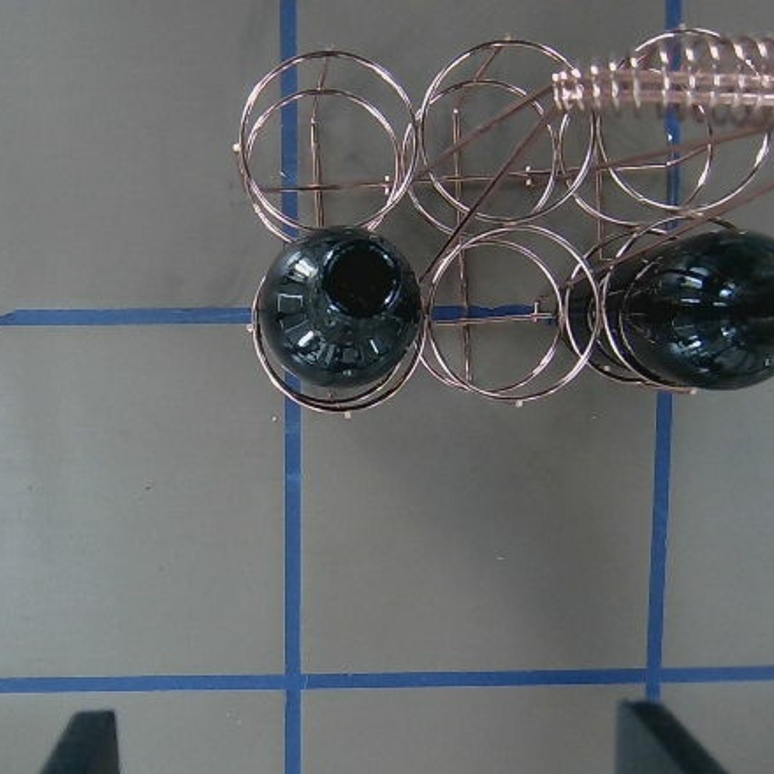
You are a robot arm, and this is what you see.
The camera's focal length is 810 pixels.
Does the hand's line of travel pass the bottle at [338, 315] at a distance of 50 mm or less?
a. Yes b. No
b.
